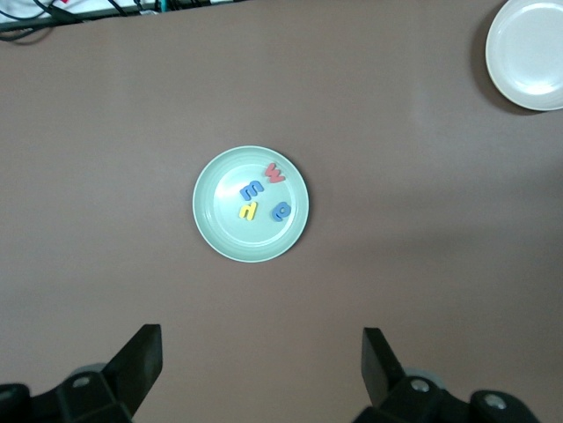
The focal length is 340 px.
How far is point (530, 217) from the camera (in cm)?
59.1
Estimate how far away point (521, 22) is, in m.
0.553
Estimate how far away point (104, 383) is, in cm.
10.4
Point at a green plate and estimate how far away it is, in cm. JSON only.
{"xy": [251, 198], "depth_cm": 60.4}
